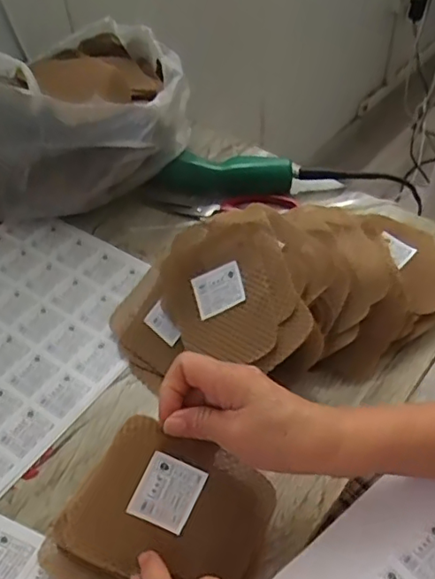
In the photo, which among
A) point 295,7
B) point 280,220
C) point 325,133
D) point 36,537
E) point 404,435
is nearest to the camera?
point 404,435

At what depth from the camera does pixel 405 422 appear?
356 millimetres

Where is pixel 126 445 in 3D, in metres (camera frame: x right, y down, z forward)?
(-0.061, 0.105, 0.377)

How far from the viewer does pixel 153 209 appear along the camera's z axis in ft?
2.32

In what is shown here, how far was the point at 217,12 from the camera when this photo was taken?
1.73 metres

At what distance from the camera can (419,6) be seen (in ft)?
4.98

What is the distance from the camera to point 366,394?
1.644 feet

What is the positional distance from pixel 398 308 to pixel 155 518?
0.929 ft

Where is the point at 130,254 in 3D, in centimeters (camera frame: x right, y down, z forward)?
(-9.6, -3.8, 64.5)

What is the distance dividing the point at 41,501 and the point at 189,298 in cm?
21.2

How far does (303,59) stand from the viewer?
5.808 feet

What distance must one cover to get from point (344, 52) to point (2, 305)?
4.569 ft

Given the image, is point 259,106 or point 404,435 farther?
point 259,106

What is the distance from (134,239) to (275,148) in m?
1.52

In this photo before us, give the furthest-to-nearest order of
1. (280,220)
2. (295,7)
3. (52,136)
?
1. (295,7)
2. (52,136)
3. (280,220)

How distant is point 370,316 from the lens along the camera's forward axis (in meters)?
0.50

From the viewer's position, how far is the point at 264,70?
1901mm

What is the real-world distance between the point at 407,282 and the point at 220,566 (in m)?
0.31

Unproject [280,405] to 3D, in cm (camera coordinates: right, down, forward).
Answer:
(3.9, 7.2, 34.6)

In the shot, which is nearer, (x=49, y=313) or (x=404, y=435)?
(x=404, y=435)

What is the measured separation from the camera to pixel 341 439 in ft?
1.13

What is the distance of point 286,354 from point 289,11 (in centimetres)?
146.1

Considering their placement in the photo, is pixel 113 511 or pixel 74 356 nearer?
pixel 113 511
